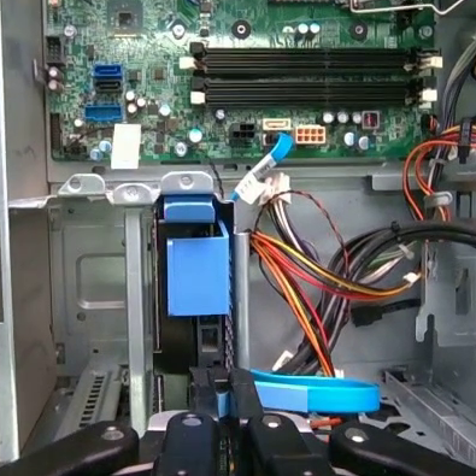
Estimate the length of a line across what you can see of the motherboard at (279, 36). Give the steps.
Real size ≈ 24.1 cm
Opposite edges: (46, 36), (432, 36)
Size in the image = 432 - 46 = 386 px
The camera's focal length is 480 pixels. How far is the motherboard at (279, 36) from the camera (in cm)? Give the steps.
Distance = focal length · real size / size in the image = 480 · 24.1 / 386 = 30.0 cm
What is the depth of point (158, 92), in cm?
29.5
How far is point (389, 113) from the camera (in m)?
0.305
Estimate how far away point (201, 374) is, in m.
0.157
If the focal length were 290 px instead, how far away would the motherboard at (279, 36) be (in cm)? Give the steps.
Distance = focal length · real size / size in the image = 290 · 24.1 / 386 = 18.1 cm
